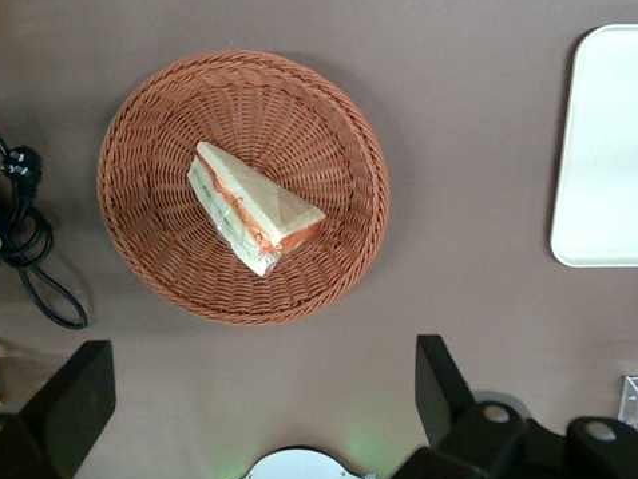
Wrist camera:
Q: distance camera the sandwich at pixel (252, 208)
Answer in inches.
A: 18.5 inches
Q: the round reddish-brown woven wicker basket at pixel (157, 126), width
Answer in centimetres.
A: 29.3 centimetres
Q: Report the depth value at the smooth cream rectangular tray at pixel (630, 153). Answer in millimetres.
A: 551 millimetres
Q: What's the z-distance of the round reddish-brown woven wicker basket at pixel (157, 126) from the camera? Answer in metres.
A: 0.537 metres
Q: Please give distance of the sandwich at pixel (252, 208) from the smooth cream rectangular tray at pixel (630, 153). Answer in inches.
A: 15.9 inches
